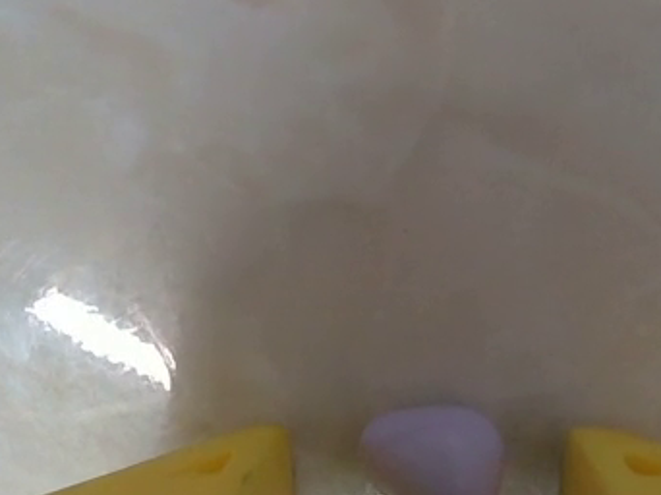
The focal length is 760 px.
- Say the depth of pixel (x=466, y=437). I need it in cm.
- That's 8.7 centimetres.
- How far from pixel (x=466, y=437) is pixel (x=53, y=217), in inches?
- Approximately 2.1 inches.
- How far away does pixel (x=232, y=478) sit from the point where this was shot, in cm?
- 8.0 centimetres.
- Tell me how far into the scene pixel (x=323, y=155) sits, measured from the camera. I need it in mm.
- 87 millimetres from the camera.
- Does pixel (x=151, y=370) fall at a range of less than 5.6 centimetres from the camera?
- No
